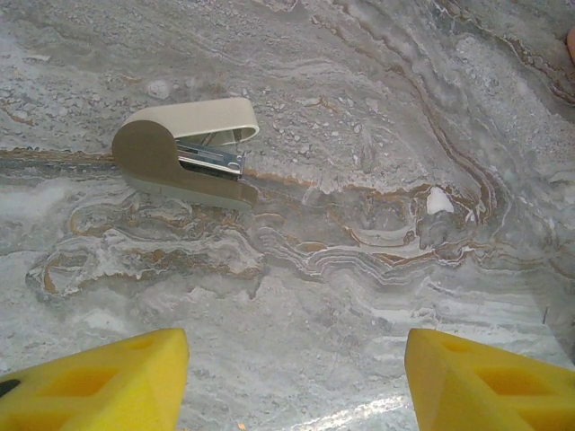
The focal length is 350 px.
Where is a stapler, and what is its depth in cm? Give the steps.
Pixel: (168, 153)
Edge pixels: (184, 200), (186, 104)
Apparent span = sqrt((186 - 184)^2 + (200 - 104)^2) = 96 px
Actual span: about 4.5 cm
Depth = focal length * actual span / apparent span = 350 * 4.5 / 96 = 16.4 cm
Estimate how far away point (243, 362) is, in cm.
17.6
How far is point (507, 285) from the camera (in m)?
0.24
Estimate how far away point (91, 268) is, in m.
0.16
